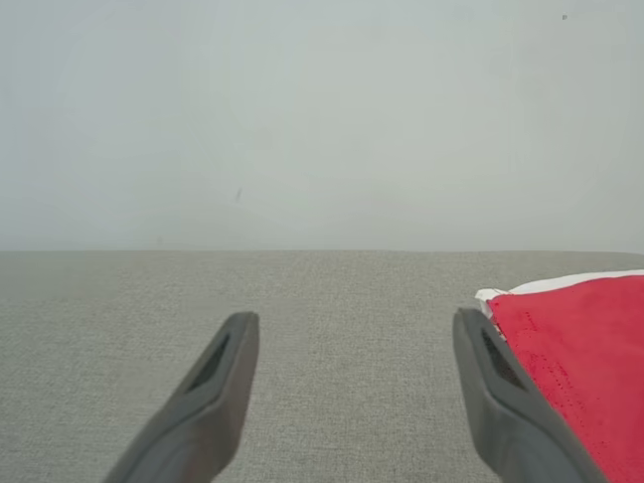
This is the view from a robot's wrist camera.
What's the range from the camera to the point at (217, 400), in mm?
82
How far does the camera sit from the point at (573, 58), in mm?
543
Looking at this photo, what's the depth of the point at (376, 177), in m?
0.626
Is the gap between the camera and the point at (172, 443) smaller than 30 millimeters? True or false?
False.
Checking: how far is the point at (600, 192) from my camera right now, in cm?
59.6
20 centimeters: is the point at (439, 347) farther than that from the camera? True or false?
True.
